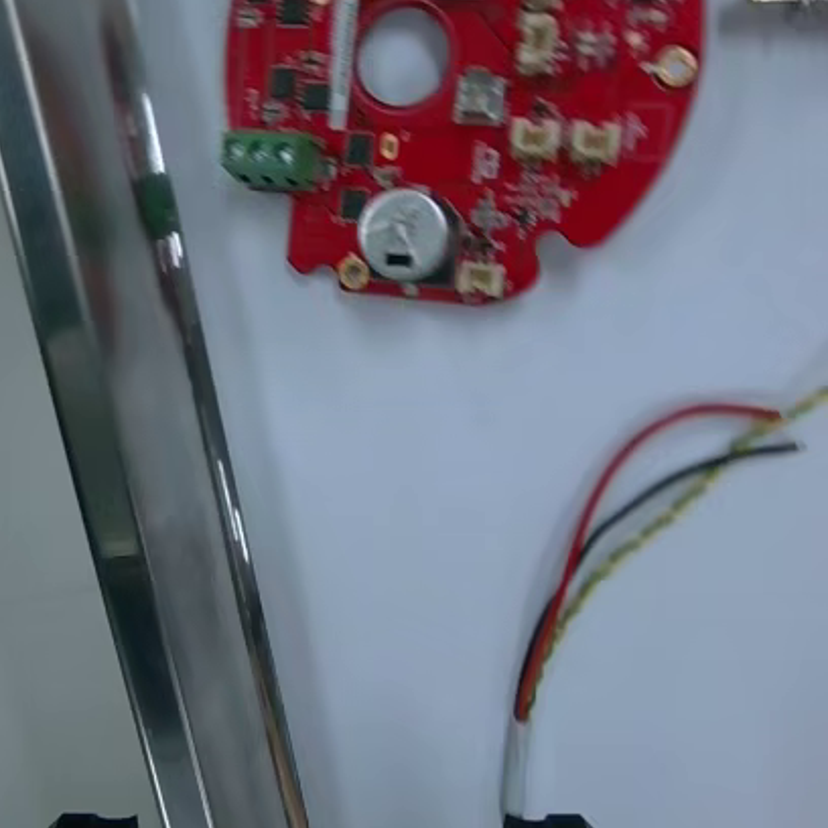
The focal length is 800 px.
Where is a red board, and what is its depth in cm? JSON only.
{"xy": [609, 51], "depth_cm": 14.2}
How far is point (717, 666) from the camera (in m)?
0.178
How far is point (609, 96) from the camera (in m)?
0.143
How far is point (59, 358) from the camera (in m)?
0.147
